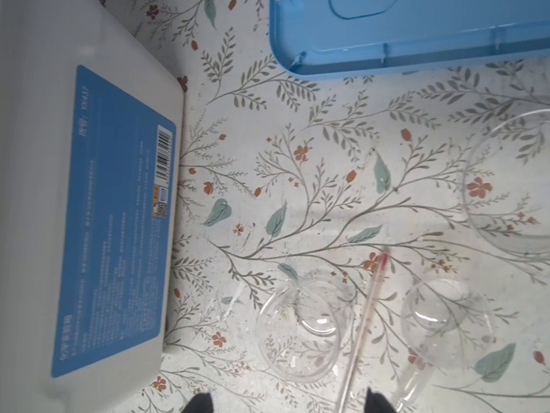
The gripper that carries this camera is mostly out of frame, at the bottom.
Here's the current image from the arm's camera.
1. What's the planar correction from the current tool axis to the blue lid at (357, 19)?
5.8 centimeters to the right / 11.9 centimeters up
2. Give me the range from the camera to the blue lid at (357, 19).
around 24.2 centimeters
